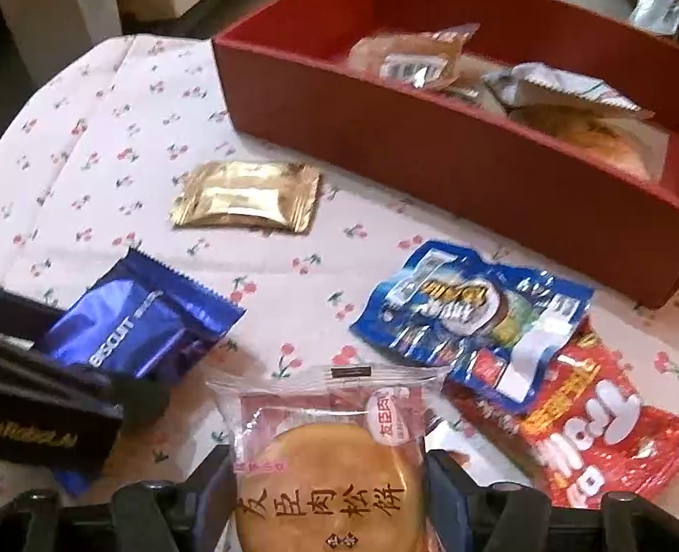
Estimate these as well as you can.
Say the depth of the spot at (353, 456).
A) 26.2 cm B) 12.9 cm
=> B)
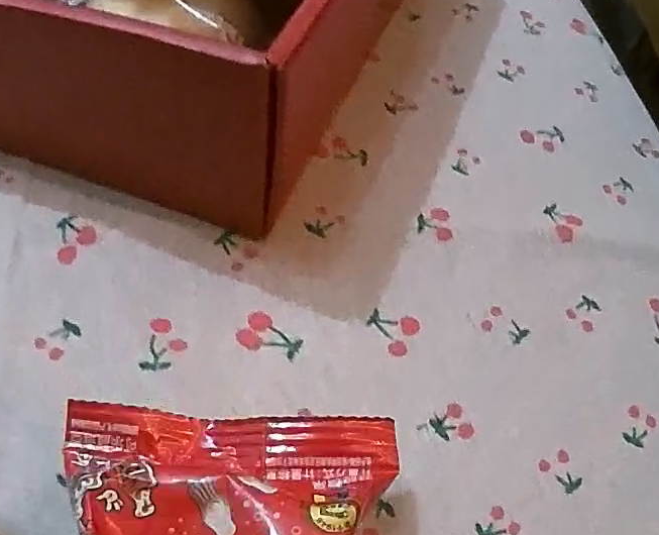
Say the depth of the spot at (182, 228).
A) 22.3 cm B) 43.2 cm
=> A)
